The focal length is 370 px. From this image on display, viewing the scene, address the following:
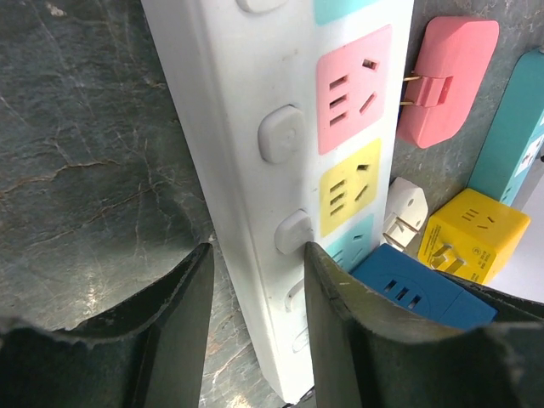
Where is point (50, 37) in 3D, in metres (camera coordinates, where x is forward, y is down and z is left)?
(0.083, -0.039, 0.052)

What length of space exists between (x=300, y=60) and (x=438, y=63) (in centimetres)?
11.2

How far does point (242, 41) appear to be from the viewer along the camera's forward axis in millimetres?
83

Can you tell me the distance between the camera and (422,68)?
0.182m

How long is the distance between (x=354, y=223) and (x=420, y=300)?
4.4cm

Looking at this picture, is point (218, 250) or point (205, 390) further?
point (205, 390)

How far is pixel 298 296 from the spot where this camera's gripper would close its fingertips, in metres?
0.031

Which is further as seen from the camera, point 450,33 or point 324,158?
point 450,33

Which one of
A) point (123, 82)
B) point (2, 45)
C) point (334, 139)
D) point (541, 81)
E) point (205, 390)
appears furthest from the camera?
point (541, 81)

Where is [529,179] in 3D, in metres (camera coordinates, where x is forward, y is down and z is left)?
(0.536, -0.035, -0.370)

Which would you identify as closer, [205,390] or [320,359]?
[320,359]

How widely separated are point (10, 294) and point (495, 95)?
0.326 meters

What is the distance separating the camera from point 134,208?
122mm

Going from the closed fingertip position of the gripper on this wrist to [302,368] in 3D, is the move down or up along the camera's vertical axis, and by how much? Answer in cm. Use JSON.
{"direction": "down", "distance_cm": 7.3}

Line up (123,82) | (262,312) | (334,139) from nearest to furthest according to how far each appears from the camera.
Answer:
1. (123,82)
2. (334,139)
3. (262,312)

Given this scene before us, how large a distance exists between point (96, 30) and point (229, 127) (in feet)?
0.133

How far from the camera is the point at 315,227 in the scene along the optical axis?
14.3 centimetres

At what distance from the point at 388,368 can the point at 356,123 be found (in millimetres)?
91

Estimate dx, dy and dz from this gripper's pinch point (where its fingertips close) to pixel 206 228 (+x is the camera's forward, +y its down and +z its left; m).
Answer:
(0.000, -0.009, 0.020)

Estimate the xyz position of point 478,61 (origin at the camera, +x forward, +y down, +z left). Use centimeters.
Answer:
(19.7, -7.6, -11.0)

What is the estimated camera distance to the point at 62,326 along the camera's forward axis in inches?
4.98

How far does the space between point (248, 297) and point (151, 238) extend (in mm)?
47

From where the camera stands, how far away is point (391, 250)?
186 mm

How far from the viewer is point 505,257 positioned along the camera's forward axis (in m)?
0.315

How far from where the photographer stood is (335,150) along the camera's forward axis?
12.7cm

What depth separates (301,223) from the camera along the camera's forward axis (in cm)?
13.2

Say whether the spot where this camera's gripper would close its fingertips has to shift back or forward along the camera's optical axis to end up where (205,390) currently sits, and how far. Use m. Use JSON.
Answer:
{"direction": "forward", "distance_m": 0.066}
